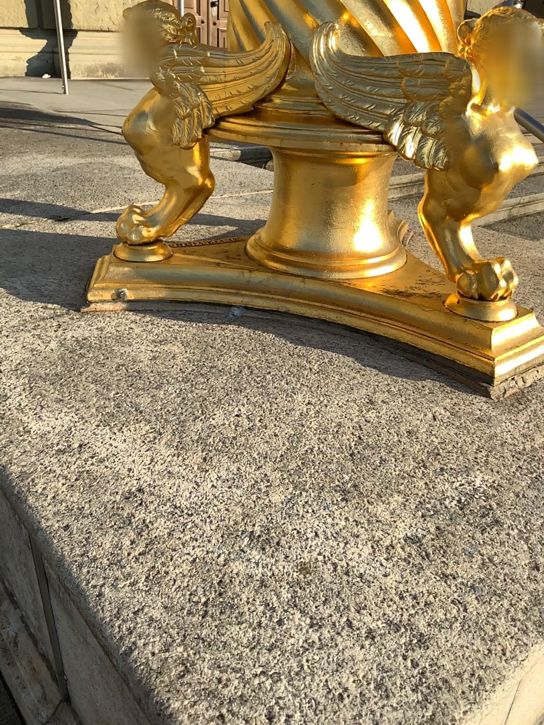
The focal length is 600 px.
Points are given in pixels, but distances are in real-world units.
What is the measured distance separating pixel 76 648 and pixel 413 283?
970 mm

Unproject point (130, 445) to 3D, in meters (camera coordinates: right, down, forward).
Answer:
(-0.17, 0.11, 0.74)

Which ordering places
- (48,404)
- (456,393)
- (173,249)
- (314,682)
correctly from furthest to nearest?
(173,249)
(456,393)
(48,404)
(314,682)

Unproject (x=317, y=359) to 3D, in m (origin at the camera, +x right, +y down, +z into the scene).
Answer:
(0.07, 0.01, 0.95)

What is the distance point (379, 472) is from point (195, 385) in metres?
0.30

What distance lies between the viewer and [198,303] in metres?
1.11

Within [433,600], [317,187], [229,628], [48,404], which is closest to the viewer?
[229,628]

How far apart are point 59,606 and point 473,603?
98cm

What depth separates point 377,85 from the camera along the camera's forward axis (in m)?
0.86

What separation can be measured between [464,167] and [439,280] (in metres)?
0.24

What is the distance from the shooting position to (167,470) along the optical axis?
2.31ft

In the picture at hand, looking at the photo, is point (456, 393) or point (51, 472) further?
point (456, 393)

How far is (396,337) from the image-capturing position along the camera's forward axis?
3.25 ft

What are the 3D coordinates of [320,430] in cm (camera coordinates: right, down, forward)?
(6, 10, 78)

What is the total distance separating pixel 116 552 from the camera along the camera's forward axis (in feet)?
1.95

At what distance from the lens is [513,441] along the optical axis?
0.78 metres

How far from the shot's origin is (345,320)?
40.7 inches

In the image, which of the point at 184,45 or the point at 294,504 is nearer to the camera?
the point at 294,504

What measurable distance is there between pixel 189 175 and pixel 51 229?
58cm

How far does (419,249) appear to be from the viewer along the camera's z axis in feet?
4.65

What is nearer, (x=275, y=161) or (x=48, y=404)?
(x=48, y=404)

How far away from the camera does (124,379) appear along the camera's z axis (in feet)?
2.90

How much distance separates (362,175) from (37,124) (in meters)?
2.34
